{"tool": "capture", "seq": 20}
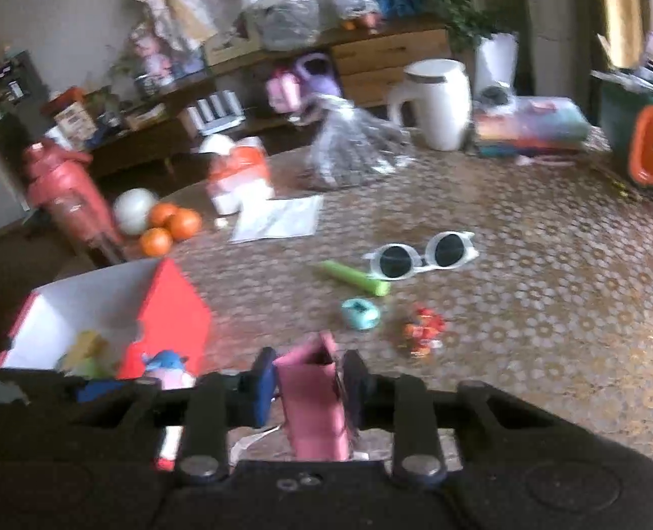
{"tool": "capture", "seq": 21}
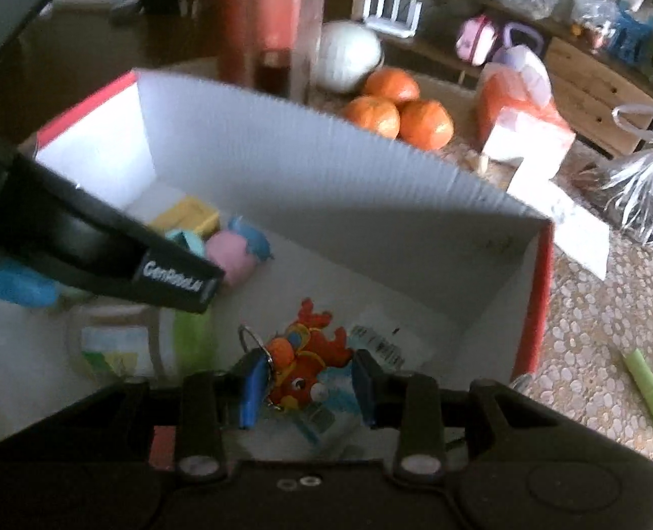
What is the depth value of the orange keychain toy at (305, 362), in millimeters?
approx. 143 mm
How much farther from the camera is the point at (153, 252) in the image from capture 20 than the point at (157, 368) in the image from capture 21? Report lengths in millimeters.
392 mm
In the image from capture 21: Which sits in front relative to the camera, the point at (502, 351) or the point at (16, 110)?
the point at (502, 351)
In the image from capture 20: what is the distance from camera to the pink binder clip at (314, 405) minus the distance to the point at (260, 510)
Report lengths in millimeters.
approx. 77 mm
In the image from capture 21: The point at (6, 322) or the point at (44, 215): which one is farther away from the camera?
the point at (6, 322)
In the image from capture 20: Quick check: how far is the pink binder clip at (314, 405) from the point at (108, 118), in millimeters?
approx. 2475 mm
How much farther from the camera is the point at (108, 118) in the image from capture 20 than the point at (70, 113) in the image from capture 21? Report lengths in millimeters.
1769 mm
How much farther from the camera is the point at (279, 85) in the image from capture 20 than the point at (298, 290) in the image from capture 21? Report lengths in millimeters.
1328 mm
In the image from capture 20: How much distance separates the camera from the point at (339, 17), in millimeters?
approx. 1442 mm
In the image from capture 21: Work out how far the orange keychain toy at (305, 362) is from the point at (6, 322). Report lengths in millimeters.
approx. 216 mm
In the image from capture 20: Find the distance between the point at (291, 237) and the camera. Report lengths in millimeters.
approx. 517 mm
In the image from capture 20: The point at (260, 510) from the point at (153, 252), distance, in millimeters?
approx. 584 mm
